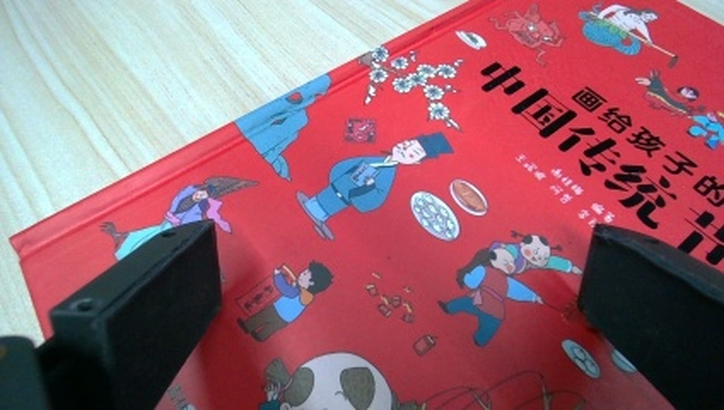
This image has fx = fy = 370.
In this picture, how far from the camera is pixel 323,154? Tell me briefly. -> 4.6in.
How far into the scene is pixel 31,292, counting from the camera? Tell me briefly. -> Roughly 3.7in from the viewpoint.
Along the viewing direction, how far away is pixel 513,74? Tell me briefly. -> About 5.2in.
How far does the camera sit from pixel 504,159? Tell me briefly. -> Somewhere near 4.5in.
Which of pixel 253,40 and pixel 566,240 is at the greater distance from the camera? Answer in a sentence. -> I think pixel 253,40.
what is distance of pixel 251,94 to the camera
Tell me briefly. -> Roughly 5.6in from the viewpoint.
